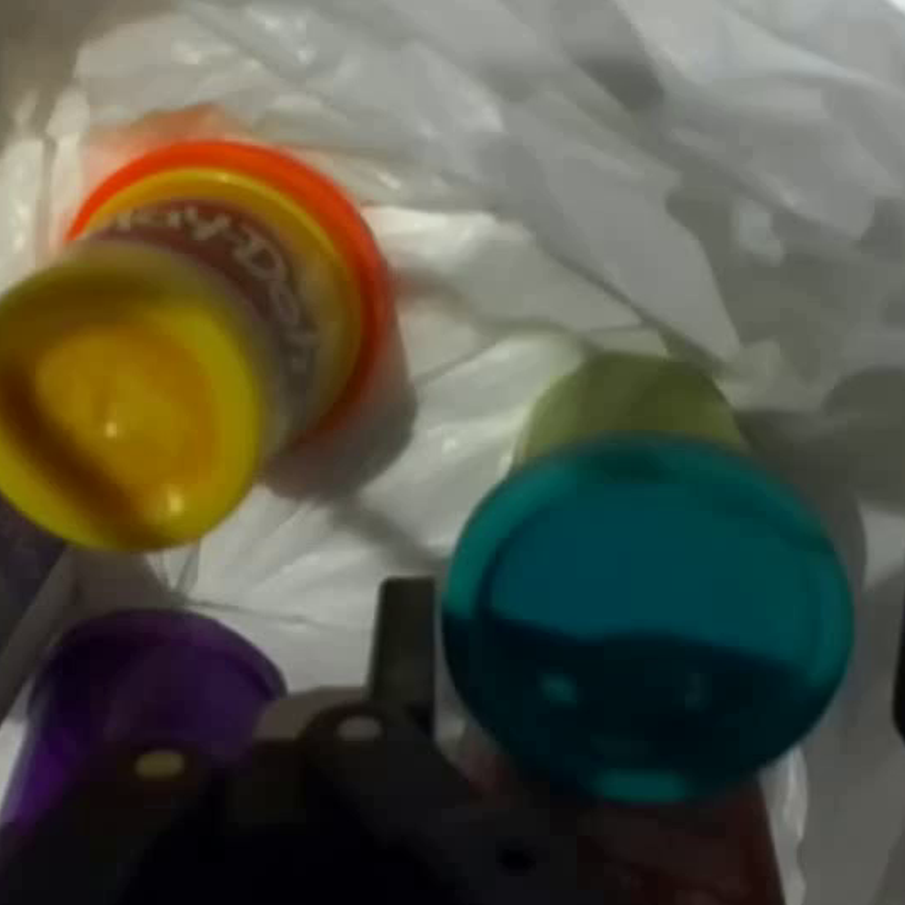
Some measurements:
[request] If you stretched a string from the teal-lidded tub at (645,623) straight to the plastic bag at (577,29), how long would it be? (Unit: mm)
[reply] Close to 69 millimetres.
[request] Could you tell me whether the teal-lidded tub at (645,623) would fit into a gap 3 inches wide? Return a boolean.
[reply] True
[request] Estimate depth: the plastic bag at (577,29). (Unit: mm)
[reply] Approximately 132 millimetres.
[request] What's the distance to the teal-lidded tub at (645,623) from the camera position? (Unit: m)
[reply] Estimated at 0.150 metres.
